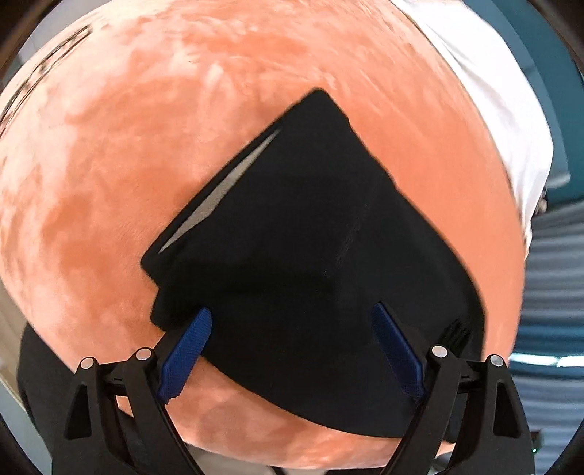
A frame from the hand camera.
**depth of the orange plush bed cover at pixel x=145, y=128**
Around 9.6 centimetres

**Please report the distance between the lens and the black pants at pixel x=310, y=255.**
Around 13.8 centimetres

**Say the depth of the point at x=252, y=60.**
Around 13.3 centimetres

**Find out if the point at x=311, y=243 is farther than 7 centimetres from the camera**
Yes

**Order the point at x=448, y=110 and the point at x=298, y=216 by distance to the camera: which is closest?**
The point at x=298, y=216

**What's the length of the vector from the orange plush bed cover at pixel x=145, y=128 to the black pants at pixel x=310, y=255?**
Around 12.7 centimetres

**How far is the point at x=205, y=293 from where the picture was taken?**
Around 10.8 centimetres

